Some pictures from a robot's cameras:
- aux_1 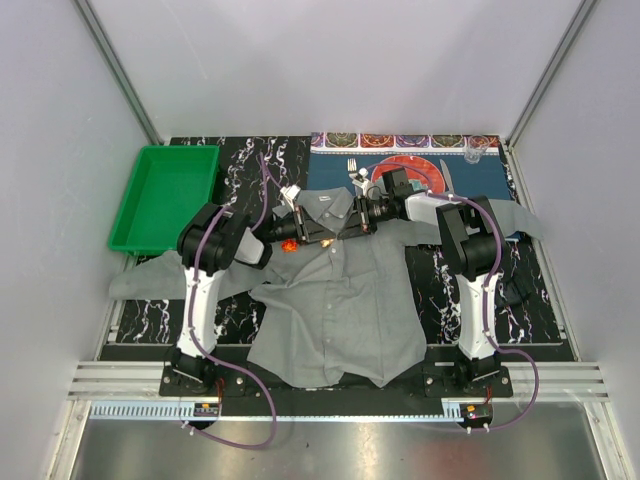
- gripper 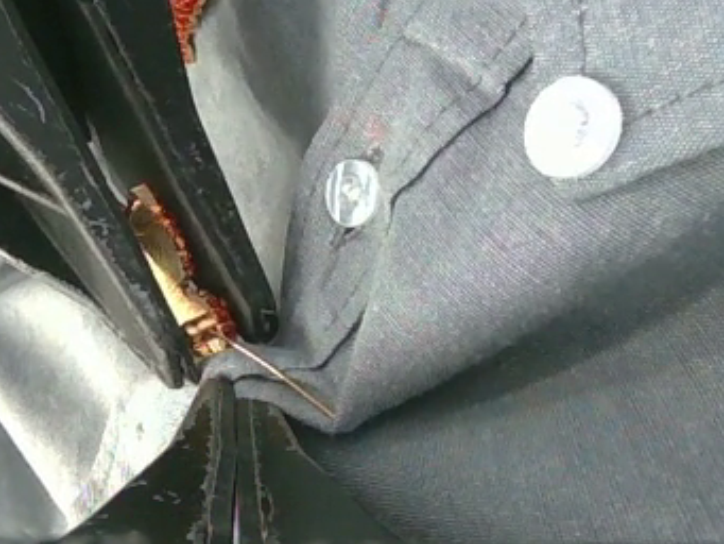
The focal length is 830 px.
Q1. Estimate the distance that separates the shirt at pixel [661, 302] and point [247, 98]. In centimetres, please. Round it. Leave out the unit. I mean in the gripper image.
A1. 11

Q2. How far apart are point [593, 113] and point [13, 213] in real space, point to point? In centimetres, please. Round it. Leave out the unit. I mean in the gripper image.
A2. 12

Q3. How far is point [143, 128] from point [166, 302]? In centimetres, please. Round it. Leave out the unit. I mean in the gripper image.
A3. 3

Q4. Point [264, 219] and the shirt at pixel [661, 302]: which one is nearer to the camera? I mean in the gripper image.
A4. shirt at pixel [661, 302]

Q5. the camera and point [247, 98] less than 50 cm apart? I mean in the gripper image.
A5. Yes

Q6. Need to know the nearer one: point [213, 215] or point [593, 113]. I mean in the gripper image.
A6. point [593, 113]

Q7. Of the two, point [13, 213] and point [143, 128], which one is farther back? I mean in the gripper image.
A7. point [13, 213]

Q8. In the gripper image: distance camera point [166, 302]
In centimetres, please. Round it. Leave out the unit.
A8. 14

